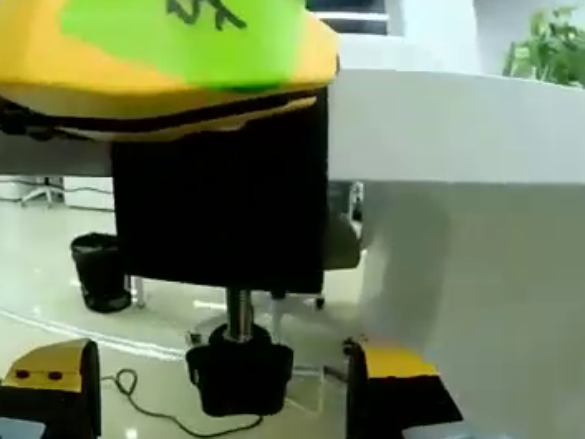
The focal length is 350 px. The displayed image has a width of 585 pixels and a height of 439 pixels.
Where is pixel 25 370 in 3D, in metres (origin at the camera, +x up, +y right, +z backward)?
(-0.044, -0.068, -0.068)

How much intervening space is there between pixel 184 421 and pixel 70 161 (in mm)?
907

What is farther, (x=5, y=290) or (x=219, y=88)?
(x=5, y=290)

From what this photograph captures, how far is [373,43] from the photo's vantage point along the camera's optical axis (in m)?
0.830

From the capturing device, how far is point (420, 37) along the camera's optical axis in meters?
2.556

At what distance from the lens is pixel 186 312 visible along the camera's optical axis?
4.427 feet

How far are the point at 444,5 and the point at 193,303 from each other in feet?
9.914

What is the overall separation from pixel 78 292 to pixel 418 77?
1707 millimetres

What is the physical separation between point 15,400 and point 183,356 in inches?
43.82

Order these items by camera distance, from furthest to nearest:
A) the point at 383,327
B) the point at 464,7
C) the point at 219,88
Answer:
the point at 464,7
the point at 383,327
the point at 219,88

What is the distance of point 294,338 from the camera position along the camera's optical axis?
1180 mm

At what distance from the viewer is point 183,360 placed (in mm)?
1033

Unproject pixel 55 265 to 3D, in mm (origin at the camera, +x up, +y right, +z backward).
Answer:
(-298, -1295, -1615)

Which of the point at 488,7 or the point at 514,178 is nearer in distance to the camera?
the point at 514,178

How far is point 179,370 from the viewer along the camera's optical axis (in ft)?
3.228

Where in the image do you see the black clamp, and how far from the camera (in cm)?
(217, 212), 7.2 cm

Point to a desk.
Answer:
(542,136)

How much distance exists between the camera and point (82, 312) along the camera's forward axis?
1.236 meters

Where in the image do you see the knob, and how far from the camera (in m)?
[239,371], 0.098 m

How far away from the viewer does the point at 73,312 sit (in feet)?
4.009
